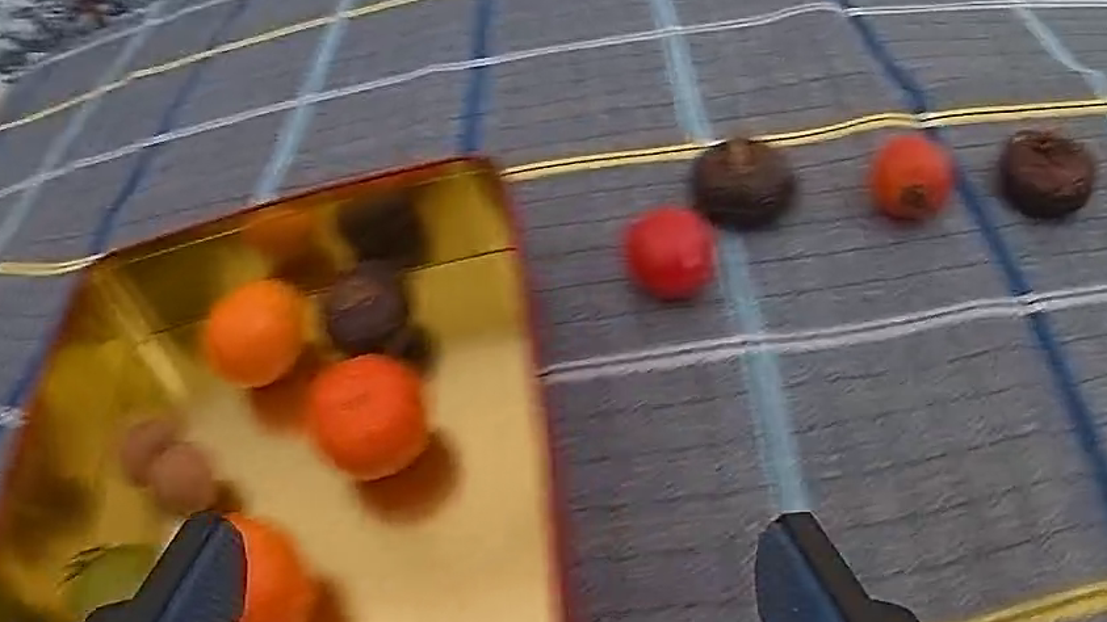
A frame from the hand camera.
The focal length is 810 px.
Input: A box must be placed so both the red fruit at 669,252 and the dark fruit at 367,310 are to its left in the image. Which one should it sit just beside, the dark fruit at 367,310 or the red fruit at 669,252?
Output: the red fruit
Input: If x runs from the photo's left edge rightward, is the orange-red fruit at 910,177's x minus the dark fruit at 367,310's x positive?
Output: yes
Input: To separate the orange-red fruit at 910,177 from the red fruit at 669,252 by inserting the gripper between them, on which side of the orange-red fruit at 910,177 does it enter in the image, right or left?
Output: left
